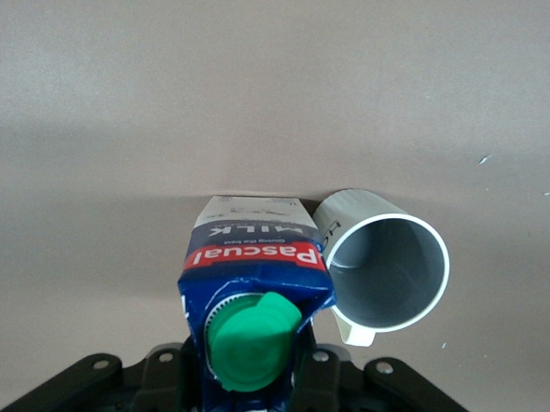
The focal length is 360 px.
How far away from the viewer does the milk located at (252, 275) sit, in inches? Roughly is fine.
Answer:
5 inches
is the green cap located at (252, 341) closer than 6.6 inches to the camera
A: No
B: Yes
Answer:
B: Yes
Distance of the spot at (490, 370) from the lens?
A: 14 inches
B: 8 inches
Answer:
A: 14 inches
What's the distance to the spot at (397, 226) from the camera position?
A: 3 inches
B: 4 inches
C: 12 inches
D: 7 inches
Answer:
C: 12 inches
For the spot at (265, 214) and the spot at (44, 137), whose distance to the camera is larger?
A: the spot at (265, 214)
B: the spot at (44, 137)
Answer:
B: the spot at (44, 137)
